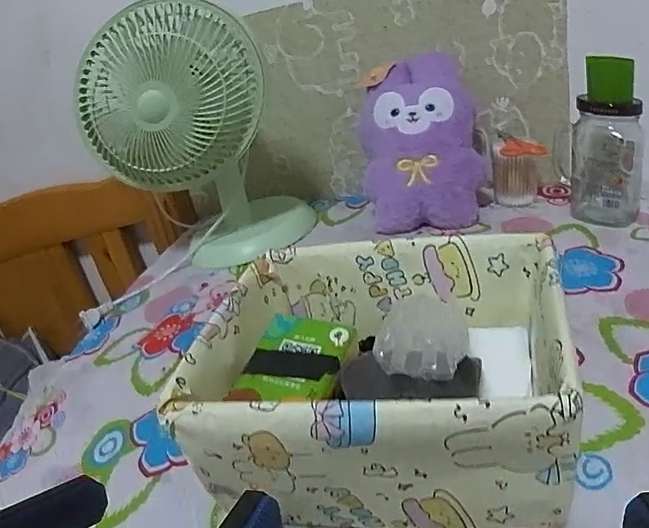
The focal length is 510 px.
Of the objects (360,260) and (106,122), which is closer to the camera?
(360,260)

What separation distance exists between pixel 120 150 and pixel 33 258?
1.811 ft

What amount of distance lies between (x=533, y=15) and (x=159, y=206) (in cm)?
58.6

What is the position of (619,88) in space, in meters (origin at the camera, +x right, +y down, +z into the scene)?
(0.282, -0.194, 0.429)

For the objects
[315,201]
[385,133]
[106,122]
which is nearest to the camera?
[106,122]

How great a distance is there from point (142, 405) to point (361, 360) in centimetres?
23.7

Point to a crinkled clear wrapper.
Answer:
[421, 338]

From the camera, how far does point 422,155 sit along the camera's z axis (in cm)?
53.9

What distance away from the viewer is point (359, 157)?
27.30 inches

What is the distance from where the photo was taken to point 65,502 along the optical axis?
0.148 m

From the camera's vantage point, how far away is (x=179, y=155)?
0.512 meters

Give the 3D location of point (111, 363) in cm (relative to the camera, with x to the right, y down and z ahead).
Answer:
(-21.9, 8.8, 47.3)

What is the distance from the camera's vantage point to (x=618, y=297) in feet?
1.229

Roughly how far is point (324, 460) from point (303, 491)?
32mm

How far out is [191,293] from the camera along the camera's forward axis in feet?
1.845

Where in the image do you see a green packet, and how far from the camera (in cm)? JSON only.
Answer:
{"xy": [291, 359], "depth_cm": 26.5}

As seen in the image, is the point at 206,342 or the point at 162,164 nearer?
the point at 206,342

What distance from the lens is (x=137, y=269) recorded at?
864mm

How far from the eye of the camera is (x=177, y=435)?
0.227 meters
